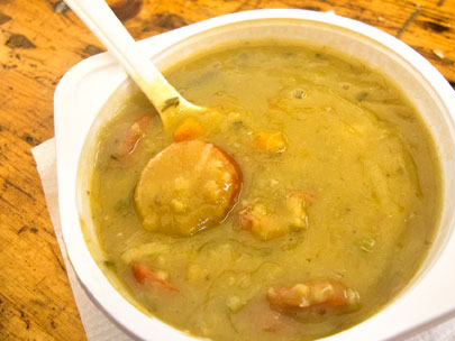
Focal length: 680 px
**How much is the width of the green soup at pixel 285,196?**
11.3 cm

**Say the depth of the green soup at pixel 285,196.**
22.2 cm

